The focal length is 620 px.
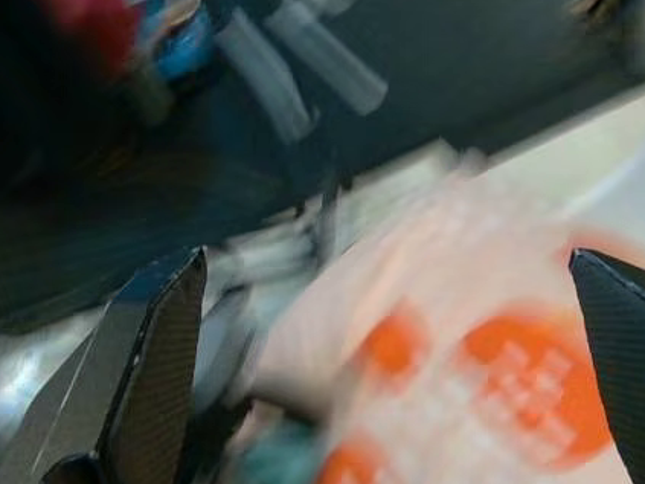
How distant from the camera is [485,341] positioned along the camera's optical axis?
34.7 cm

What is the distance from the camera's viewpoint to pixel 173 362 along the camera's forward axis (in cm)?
9.1

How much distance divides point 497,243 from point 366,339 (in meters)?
0.12

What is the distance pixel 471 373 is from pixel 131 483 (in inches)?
10.99

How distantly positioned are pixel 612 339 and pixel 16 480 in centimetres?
8.3

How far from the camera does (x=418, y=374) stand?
34.4 centimetres

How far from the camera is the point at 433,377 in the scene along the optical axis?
13.34 inches

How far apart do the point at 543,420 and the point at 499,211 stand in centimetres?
20.2

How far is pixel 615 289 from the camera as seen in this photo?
96mm

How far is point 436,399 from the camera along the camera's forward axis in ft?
1.07

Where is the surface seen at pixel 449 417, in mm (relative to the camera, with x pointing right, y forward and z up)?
(63, 316, -87)

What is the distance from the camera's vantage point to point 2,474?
71 millimetres

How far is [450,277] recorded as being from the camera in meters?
0.40

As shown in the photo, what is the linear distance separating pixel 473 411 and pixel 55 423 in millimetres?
270

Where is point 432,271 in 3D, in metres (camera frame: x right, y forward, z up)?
(0.073, 0.412, -0.019)

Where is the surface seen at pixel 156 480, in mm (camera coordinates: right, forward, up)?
(-21, 84, -31)

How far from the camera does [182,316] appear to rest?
0.10 meters

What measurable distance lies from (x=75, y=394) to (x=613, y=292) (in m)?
0.08
